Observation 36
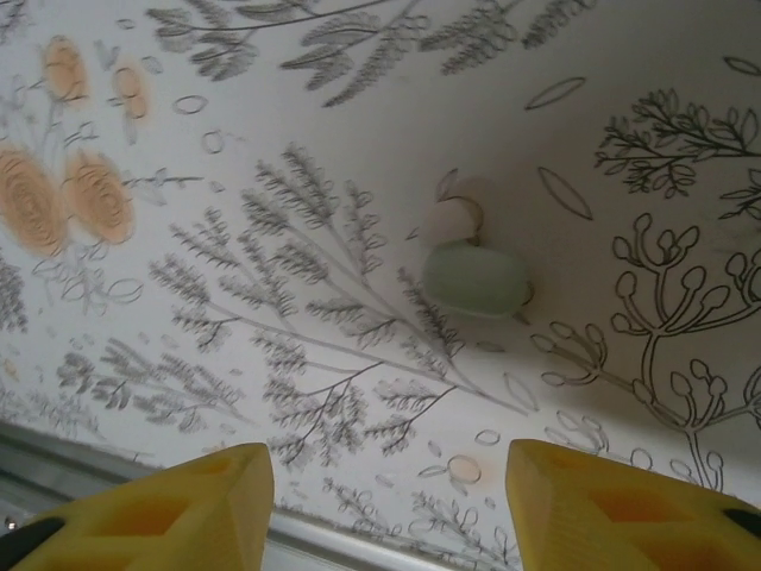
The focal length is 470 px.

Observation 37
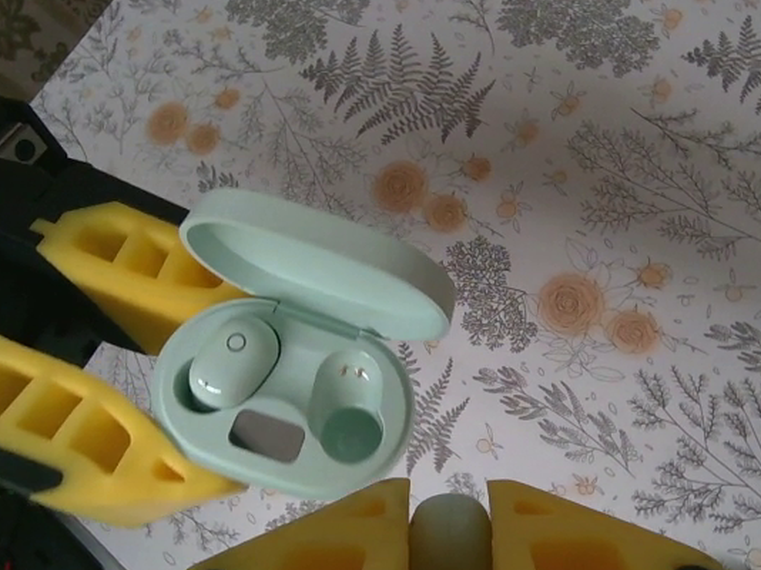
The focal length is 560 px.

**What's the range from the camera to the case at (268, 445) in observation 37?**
Approximately 119 mm

